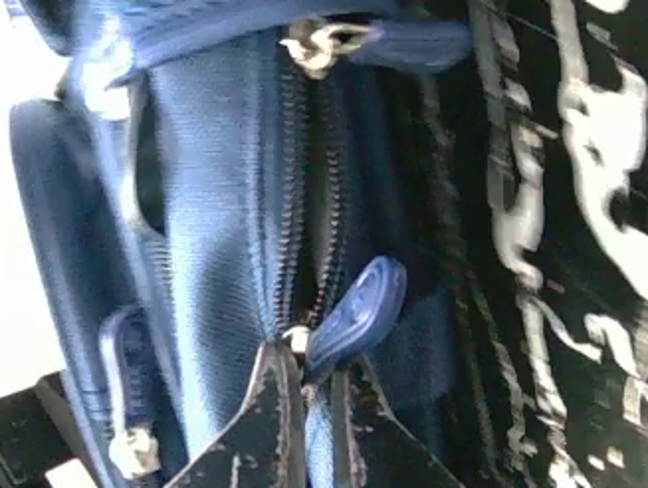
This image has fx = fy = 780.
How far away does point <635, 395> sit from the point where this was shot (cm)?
Measured from the camera, point <635, 395> is 15.8cm away.
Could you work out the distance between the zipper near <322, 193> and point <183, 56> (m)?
Going straight from the zipper near <322, 193> to point <183, 56> covers 0.032m.
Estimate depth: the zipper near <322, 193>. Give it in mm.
The zipper near <322, 193> has a depth from the camera of 132mm.
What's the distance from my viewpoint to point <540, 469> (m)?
Relative to the camera, point <540, 469> sits at a depth of 0.206m.
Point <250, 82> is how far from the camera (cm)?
From the viewpoint of this photo, point <250, 82> is 12.3cm away.
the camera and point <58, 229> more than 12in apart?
nope
